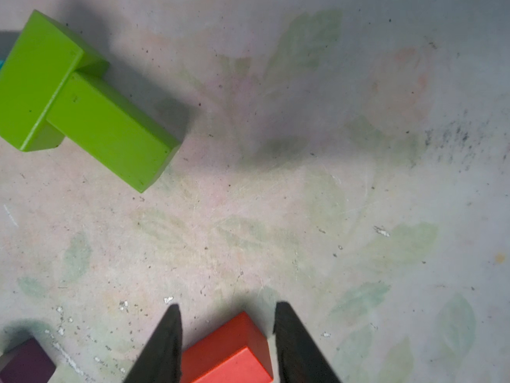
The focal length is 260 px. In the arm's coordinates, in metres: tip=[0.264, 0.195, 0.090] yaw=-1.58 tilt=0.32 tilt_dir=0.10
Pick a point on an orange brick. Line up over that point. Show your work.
Orange brick: pixel (228, 361)
Spot straight below the gripper: (227, 224)
Error right in the picture ≈ 0.002 m
Error up in the picture ≈ -0.069 m
Picture right, in the arm's axes = (cos(yaw), sin(yaw)) = (cos(-1.58), sin(-1.58)) = (-0.009, -1.000)
Picture up, in the arm's axes = (-sin(yaw), cos(yaw)) = (1.000, -0.009)
Move = error right × picture right + error up × picture up = 0.002 × (-0.009, -1.000) + (-0.069) × (1.000, -0.009) = (-0.069, -0.001) m
Goal = tip + move = (0.264, 0.195) + (-0.069, -0.001) = (0.195, 0.194) m
Length of the move = √((-0.069)² + (-0.001)²) = 0.069 m
Lined up before the move (within 0.02 m)? 0.069 ≥ 0.02, so no
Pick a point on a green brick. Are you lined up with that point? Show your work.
Green brick: pixel (50, 98)
Spot straight below the gripper: (227, 224)
Error right in the picture ≈ -0.091 m
Error up in the picture ≈ 0.073 m
Picture right, in the arm's axes = (cos(yaw), sin(yaw)) = (cos(-1.58), sin(-1.58)) = (-0.009, -1.000)
Picture up, in the arm's axes = (-sin(yaw), cos(yaw)) = (1.000, -0.009)
Move = error right × picture right + error up × picture up = -0.091 × (-0.009, -1.000) + 0.073 × (1.000, -0.009) = (0.074, 0.090) m
Goal = tip + move = (0.264, 0.195) + (0.074, 0.090) = (0.338, 0.285) m
Length of the move = √(0.074² + 0.090²) = 0.117 m
Lined up (within 0.02 m)? 0.117 ≥ 0.02, so no
